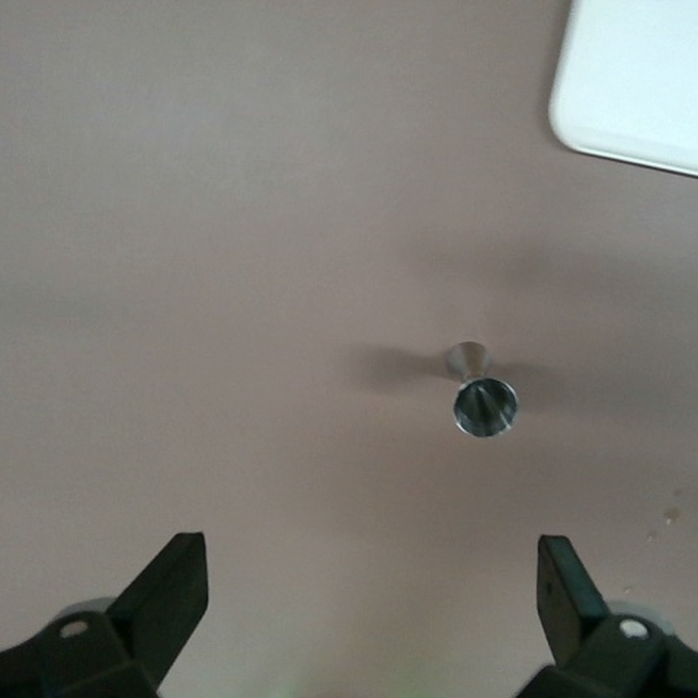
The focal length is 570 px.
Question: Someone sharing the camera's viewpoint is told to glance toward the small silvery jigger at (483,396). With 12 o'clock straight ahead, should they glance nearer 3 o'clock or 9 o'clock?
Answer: 3 o'clock.

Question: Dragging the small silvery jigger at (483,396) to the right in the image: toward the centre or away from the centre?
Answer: Away from the centre.

